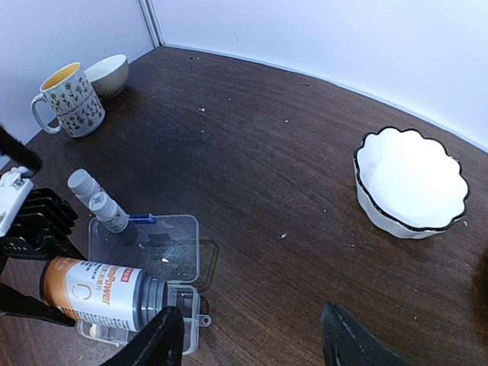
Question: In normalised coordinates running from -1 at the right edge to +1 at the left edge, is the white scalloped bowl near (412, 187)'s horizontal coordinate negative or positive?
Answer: negative

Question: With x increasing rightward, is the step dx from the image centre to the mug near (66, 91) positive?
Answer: no

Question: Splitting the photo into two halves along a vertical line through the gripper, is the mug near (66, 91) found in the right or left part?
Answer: left

